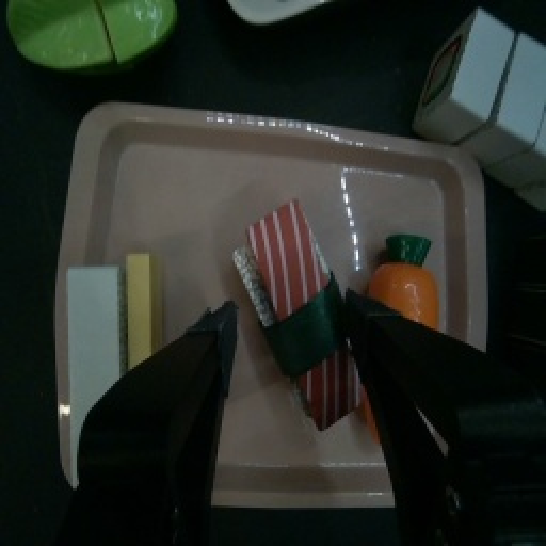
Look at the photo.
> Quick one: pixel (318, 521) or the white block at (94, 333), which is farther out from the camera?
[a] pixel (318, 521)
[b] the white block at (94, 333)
[a]
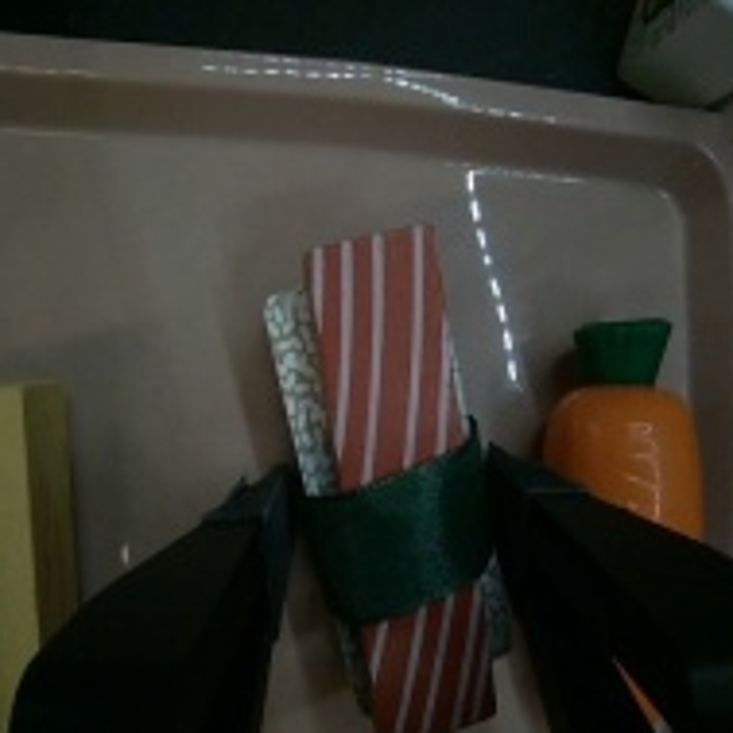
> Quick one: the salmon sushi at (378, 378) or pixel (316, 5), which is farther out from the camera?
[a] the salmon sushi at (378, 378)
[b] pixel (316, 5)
[b]
